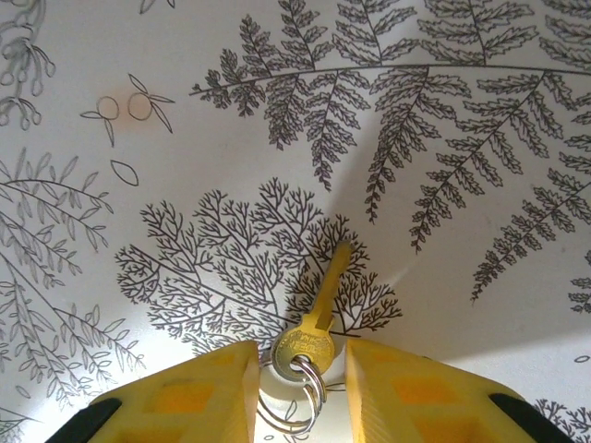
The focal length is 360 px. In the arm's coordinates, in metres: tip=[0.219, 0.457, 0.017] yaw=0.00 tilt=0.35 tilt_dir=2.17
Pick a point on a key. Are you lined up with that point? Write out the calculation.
Key: at (308, 341)
Where the gripper would land: (302, 358)
Gap right in the picture ~ 0.002 m
Gap up in the picture ~ 0.005 m
Picture right, in the arm's axes = (cos(yaw), sin(yaw)) = (cos(0.00), sin(0.00)) = (1.000, 0.000)
Picture up, in the arm's axes = (-sin(yaw), cos(yaw)) = (0.000, 1.000)
Move = gap right * picture right + gap up * picture up = 0.002 * (1.000, 0.000) + 0.005 * (0.000, 1.000) = (0.002, 0.005) m
Goal = tip + move = (0.219, 0.457) + (0.002, 0.005) = (0.221, 0.462) m
Distance to move = sqrt(0.002**2 + 0.005**2) = 0.005 m
Lined up (within 0.02 m)? 0.005 < 0.02, so yes
